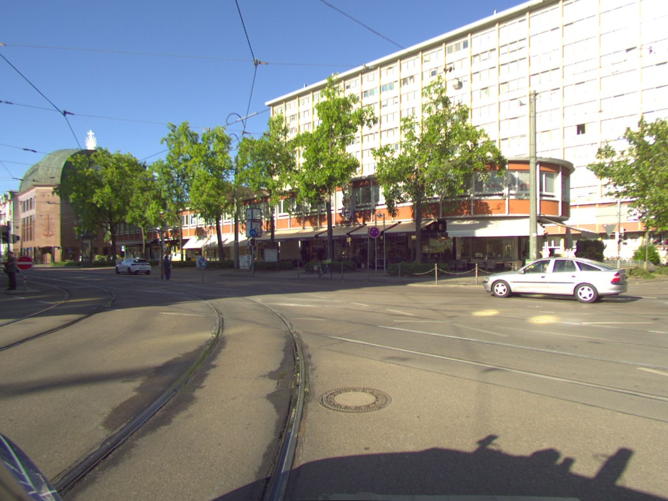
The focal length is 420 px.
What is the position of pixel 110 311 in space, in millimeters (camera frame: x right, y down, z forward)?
(-10272, 2733, 19447)

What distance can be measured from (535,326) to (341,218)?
85.8ft

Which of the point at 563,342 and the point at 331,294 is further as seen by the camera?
the point at 331,294

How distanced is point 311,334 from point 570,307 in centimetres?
825

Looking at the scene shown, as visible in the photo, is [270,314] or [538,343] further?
[270,314]

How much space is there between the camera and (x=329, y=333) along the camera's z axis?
1148cm

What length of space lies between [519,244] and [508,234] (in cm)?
177

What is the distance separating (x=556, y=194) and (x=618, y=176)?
155 inches

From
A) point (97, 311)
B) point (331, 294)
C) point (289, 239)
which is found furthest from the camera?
point (289, 239)

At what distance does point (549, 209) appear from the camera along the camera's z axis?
2988 cm

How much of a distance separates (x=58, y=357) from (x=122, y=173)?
205 feet

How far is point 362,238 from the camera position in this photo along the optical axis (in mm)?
36621

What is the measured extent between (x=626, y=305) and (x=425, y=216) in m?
15.6

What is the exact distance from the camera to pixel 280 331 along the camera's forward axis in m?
12.0

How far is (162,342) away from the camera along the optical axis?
1091cm

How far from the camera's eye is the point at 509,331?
35.3ft

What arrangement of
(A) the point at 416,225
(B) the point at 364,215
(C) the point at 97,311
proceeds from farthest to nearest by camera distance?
(B) the point at 364,215, (A) the point at 416,225, (C) the point at 97,311

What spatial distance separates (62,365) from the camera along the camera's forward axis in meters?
8.83

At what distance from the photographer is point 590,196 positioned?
183ft

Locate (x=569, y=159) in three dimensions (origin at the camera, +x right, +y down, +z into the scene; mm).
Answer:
(32862, -12310, 57165)

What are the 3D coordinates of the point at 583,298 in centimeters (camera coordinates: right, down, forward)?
(772, 145, 1267)

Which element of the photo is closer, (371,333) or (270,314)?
(371,333)

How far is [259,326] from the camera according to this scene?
13520mm
